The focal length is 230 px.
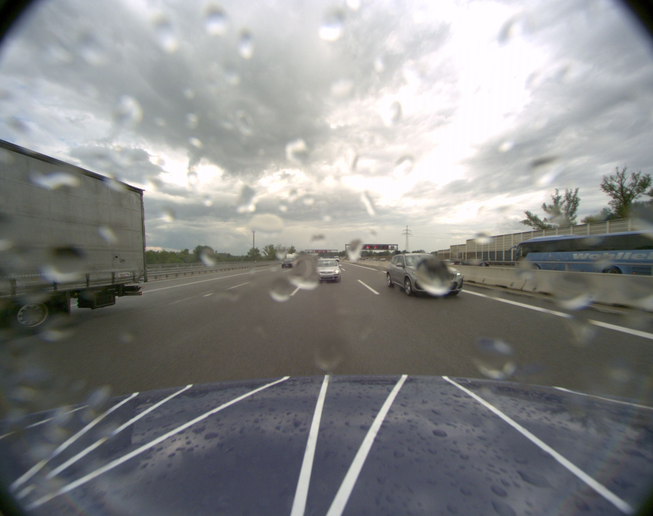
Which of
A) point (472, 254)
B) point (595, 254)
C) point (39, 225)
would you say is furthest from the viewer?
point (472, 254)

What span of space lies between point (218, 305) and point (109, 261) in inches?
131

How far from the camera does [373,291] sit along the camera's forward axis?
10709 millimetres

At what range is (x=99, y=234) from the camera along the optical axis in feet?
20.8

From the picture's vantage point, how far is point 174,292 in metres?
11.8

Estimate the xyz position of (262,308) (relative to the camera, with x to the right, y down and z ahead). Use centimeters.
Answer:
(-222, 161, 774)

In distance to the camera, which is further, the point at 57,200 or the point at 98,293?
the point at 98,293

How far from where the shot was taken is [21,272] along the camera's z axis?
465 cm

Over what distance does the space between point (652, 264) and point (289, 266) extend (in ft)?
123

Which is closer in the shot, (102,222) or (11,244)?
(11,244)

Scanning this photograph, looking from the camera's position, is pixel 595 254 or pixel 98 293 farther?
pixel 595 254

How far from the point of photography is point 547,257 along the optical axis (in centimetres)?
2175

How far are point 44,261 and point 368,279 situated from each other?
14.4m

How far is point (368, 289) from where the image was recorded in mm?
11523

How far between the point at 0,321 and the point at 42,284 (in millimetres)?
1036

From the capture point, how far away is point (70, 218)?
565cm

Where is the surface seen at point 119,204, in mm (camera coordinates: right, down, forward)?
(-6340, -1696, 6963)

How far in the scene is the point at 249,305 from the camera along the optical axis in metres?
8.32

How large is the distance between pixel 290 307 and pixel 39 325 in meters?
5.72

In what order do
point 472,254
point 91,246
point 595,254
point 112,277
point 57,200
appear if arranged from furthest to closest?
point 472,254, point 595,254, point 112,277, point 91,246, point 57,200

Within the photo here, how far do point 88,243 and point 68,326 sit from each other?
222 cm

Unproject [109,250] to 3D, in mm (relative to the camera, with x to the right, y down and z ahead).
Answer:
(-6285, -282, 6591)

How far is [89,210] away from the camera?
6.11m
